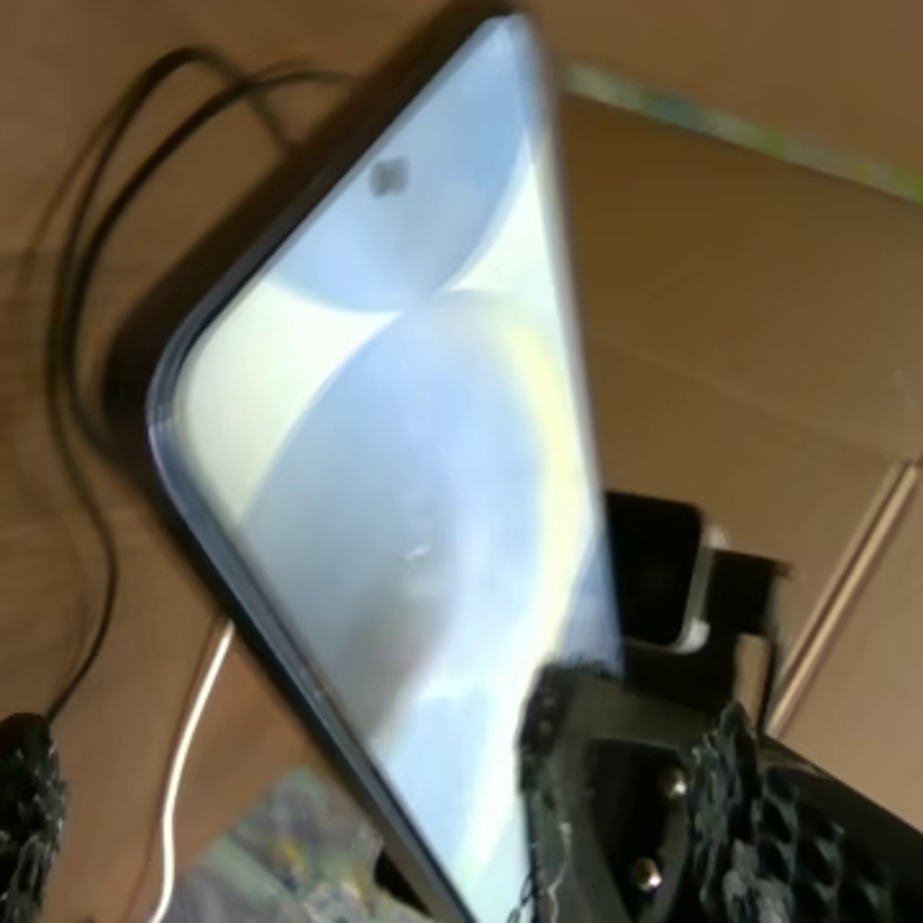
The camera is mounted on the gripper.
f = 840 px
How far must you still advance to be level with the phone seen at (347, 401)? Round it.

It's 0.01 m.

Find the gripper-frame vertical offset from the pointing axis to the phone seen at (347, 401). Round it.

Move the gripper 0.04 m up.

